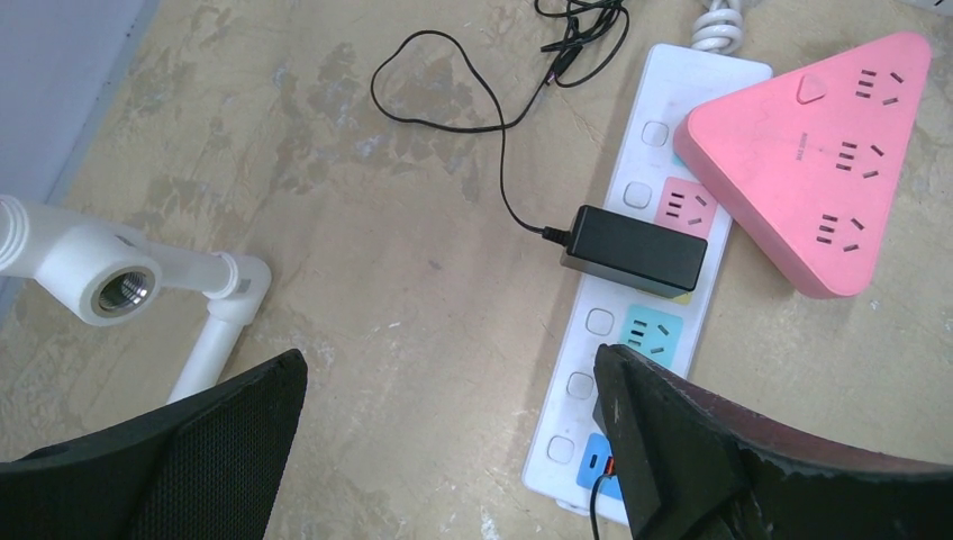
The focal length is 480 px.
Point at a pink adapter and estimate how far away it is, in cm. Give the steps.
Position in the image: (792, 146)
Endpoints: (793, 72), (869, 281)
Size in pixels = √((869 - 793)² + (281 - 72)²) = 222 px
Actual size ≈ 12.3 cm
Depth = focal length × actual size / size in pixels = 480 × 12.3 / 222 = 26.6 cm
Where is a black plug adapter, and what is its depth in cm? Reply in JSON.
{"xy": [624, 250], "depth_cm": 26.1}
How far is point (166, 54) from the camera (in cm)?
41.5
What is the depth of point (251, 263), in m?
0.350
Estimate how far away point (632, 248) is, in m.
0.261
